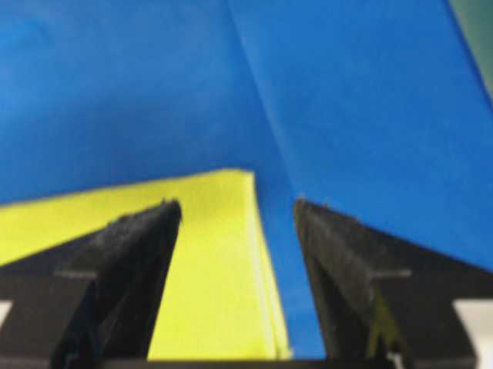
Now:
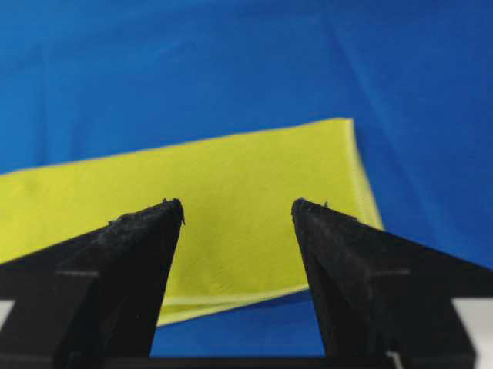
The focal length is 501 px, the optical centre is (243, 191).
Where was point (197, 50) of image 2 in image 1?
[56, 37]
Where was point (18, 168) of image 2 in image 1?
out of view
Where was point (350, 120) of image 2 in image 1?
[252, 173]
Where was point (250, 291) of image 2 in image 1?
out of view
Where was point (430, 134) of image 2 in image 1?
[345, 189]
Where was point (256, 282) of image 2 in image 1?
out of view
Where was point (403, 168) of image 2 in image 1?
hidden
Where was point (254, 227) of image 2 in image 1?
hidden
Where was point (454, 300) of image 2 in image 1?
on the gripper
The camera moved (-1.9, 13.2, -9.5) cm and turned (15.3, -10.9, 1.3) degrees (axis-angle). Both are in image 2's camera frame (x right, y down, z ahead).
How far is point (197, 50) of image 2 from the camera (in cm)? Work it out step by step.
In image 1: (56, 37)
Lens distortion: small
With the camera's turn undone = (56, 37) rotated by (-15.3, 10.9, -1.3) degrees = (163, 182)
Shift in y = 182 - 50 = 132 px
Pixels from centre = 182 - 191 = -9 px
Depth = (focal length × move down - pixels from centre × move ahead) / shift = (501 × 13.2 - (-9) × (-9.5)) / 132 = (6613.2 - 85.5) / 132 = 6527.7 / 132 = 49.5 cm
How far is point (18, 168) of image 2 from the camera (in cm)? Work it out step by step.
In image 1: out of view, so can't triangulate
Depth by eye ≈ 42.7 cm
